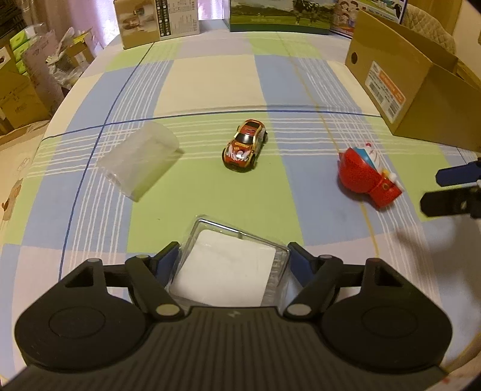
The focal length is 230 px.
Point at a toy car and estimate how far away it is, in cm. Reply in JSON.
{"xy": [244, 145], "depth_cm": 21.0}
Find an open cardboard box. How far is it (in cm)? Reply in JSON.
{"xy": [414, 87], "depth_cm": 18.8}
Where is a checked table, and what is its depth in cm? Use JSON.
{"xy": [210, 90], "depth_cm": 29.0}
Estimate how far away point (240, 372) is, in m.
0.038
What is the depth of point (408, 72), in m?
0.192
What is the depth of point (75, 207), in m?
0.190
